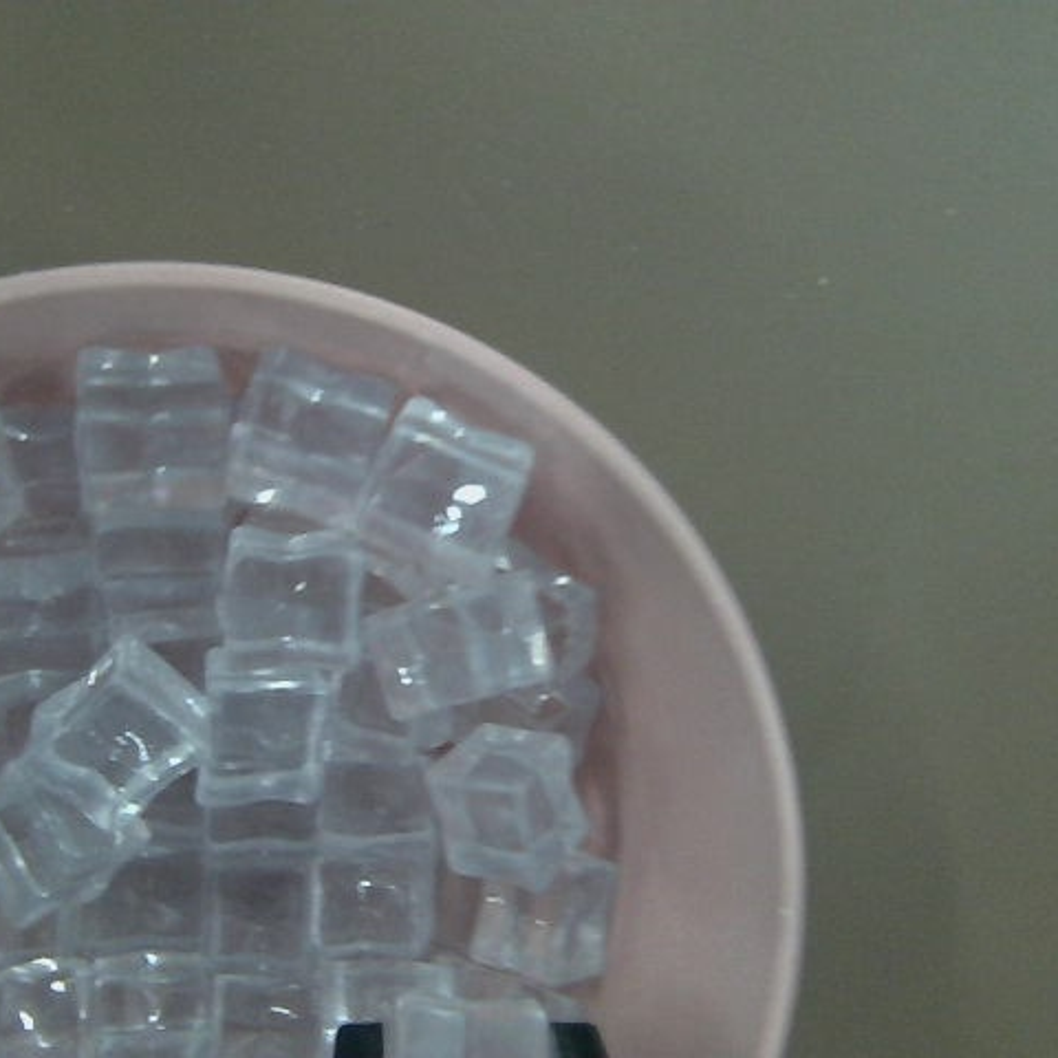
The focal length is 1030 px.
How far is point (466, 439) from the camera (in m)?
0.167
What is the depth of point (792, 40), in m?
0.265
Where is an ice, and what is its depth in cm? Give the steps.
Location: (510, 810)
Edges: (491, 726), (525, 888)
Size in pixels = √((525 - 491)² + (888 - 726)²) = 166 px
Actual size ≈ 3.0 cm
Depth = focal length · actual size / size in pixels = 1030 · 3.0 / 166 = 18.6 cm
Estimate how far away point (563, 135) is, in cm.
25.7
